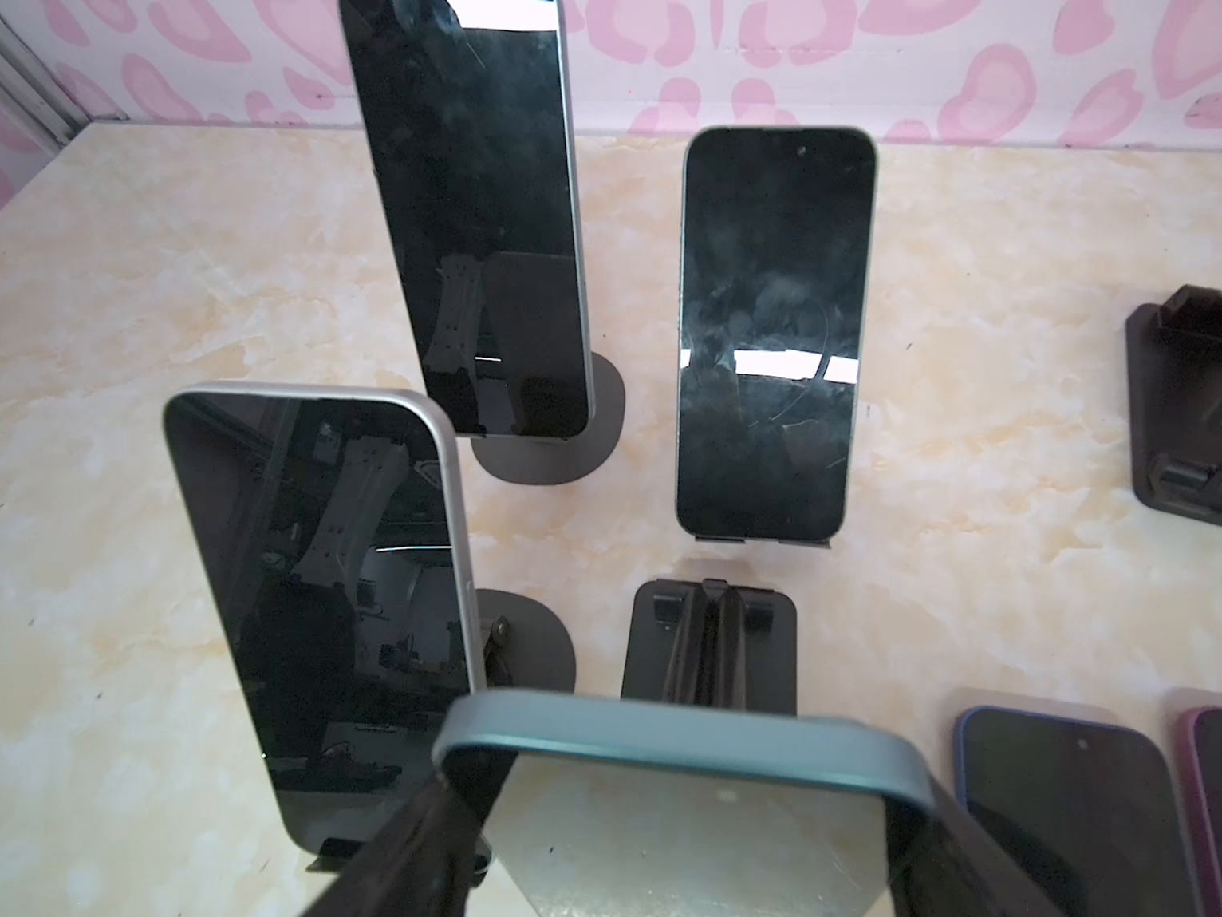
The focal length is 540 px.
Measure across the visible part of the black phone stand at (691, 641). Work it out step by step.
Physical size: about 7.0 cm
Edge pixels: (629, 635), (796, 652)
Apparent size = sqrt((796 - 629)^2 + (652 - 635)^2) = 168 px
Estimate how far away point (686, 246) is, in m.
0.204
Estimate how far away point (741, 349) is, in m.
0.210
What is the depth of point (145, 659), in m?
0.245
